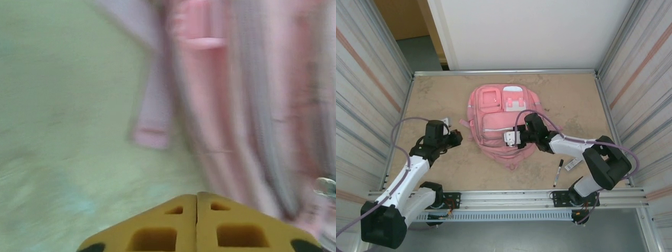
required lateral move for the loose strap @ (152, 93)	Left.
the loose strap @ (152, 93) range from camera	21.2 cm.
